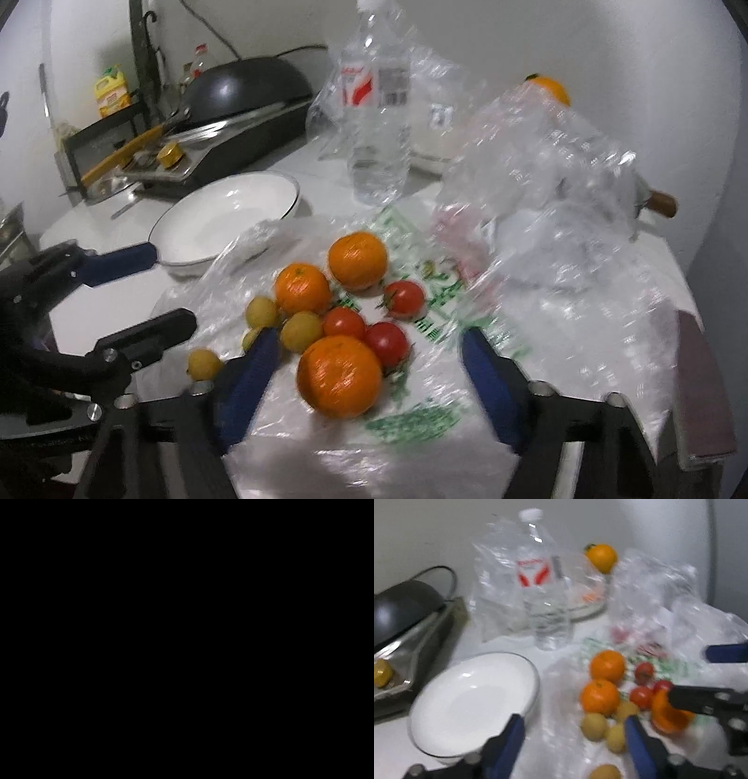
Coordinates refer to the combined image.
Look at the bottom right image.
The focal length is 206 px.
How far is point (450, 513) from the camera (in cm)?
39.5
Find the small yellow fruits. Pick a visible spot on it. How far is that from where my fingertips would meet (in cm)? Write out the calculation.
Where the fingertips would meet: at (571, 721), depth ≈ 13.1 cm
Small yellow fruits: at (594, 726), depth ≈ 17.5 cm
Ahead = object depth − fingertip depth = 17.5 − 13.1 = 4.4 cm
Right of the fingertips ≈ 1.9 cm
Down from the fingertips ≈ 1.7 cm
Straight-line distance = √(ahead² + right² + down²) = √(4.4² + 1.9² + 1.7²) = 5.1 cm
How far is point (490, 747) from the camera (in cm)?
8.4
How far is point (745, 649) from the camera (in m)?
0.140
